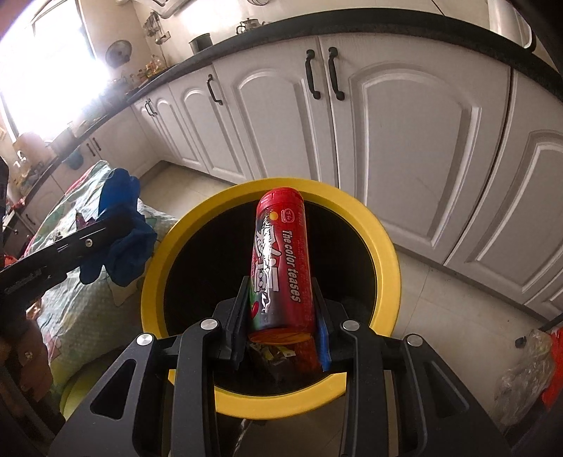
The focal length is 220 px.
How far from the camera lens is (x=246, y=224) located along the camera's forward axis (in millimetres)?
309

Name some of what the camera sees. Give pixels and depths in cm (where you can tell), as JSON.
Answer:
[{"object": "red candy tube", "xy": [280, 260], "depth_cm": 10.0}, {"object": "clear plastic bag", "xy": [524, 373]}]

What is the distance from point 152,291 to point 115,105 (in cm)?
215.4

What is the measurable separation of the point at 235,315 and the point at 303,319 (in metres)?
0.028

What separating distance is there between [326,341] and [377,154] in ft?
1.608

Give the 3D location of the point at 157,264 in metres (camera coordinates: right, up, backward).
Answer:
(-0.147, -0.040, -0.227)

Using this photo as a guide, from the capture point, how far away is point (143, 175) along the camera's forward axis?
1519 mm

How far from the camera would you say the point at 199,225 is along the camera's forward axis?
27.2 centimetres

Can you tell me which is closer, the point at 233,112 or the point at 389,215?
the point at 389,215

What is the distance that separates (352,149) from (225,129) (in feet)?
1.702

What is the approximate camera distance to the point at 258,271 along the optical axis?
0.330ft

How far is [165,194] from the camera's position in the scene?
4.479 ft

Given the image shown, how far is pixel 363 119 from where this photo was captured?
1.340 ft

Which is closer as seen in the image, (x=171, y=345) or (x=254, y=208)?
(x=171, y=345)

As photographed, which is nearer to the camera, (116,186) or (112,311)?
(116,186)

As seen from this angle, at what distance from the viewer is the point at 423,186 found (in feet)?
1.380

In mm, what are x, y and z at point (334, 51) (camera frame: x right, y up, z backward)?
(109, 362, -311)

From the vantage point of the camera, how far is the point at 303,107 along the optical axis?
0.484 meters
